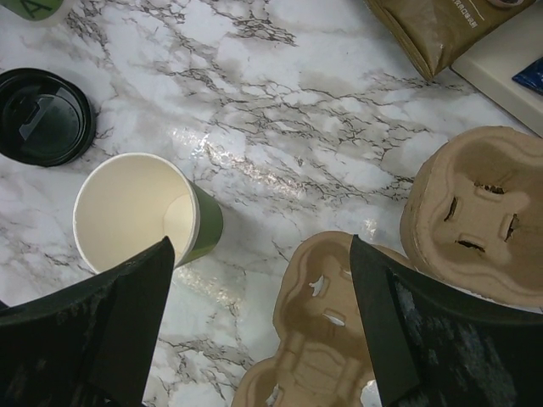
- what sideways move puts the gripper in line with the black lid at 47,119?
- left: 0.222 m
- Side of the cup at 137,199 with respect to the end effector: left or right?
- left
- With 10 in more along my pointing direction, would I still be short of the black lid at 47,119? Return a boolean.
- false
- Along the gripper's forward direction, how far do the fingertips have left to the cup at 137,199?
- approx. 0.098 m
